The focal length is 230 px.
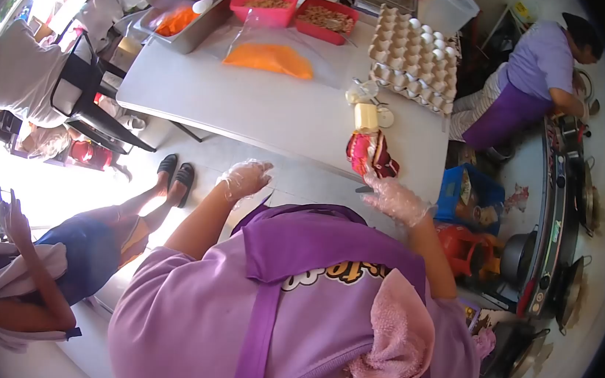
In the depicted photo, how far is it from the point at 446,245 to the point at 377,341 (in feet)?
3.67

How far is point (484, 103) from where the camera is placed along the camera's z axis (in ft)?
2.60

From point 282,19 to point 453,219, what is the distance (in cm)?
142.6

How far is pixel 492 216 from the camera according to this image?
3.930ft

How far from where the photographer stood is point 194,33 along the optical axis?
1.778ft

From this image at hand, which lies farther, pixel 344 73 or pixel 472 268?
pixel 472 268

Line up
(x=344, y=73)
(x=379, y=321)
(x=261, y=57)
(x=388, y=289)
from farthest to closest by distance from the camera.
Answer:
(x=344, y=73), (x=261, y=57), (x=388, y=289), (x=379, y=321)

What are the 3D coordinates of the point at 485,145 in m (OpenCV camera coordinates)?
(1.190, -0.286, 1.087)

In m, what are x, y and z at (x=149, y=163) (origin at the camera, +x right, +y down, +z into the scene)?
(-1.050, -0.183, 1.290)

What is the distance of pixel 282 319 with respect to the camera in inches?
5.96

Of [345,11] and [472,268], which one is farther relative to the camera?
[472,268]

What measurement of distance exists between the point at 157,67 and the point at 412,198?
869mm

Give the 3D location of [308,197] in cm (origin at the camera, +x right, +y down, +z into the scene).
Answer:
(3.5, 5.1, 131.8)

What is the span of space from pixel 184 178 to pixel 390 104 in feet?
3.93

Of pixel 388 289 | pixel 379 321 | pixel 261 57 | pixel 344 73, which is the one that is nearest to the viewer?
pixel 379 321

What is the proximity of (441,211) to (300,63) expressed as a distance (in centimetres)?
128.8

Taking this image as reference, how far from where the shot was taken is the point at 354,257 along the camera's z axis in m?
0.21

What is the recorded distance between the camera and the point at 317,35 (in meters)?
0.64

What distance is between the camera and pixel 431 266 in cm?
35.0

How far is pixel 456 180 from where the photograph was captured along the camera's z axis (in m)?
1.17

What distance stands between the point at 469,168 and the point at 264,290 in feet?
5.07

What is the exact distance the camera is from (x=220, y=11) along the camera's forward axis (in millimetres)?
557
